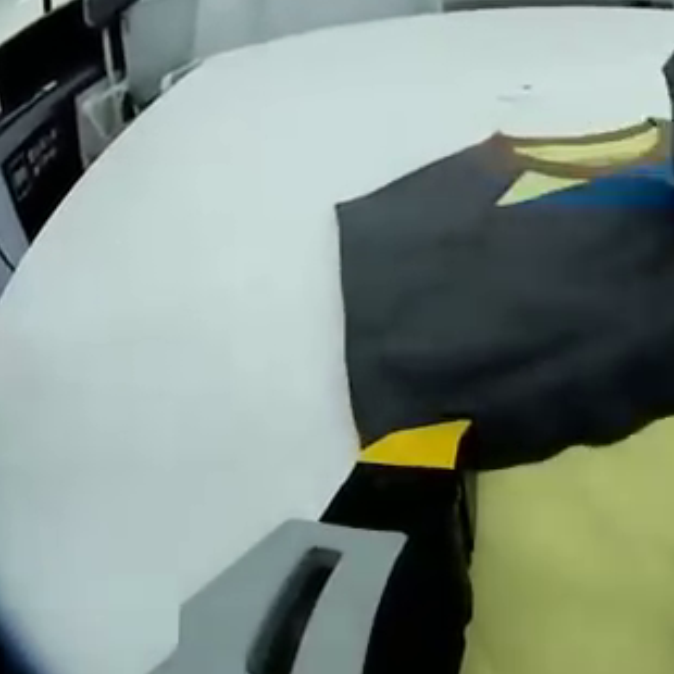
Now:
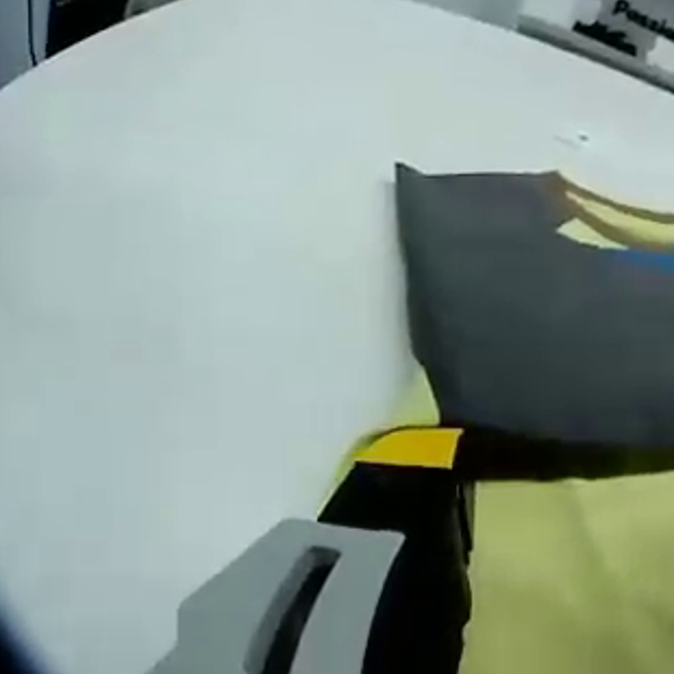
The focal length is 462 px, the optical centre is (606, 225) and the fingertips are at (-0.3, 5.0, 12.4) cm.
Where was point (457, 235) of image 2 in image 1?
[400, 247]
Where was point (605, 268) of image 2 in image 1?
[567, 211]
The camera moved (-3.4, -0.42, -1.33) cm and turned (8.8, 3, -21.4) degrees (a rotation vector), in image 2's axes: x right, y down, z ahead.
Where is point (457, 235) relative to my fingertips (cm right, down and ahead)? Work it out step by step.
Match in image 1: (400, 247)
Lens distortion: too large to triangulate
Depth by eye: about 19.8 cm
Right of the camera: about -6.6 cm
Down from the camera: about 0.5 cm
Offset = (right, down, depth) - fingertips = (-6.6, 0.5, 19.8) - (-0.3, 5.0, 12.4) = (-6.3, -4.5, 7.4) cm
Between the fingers? no
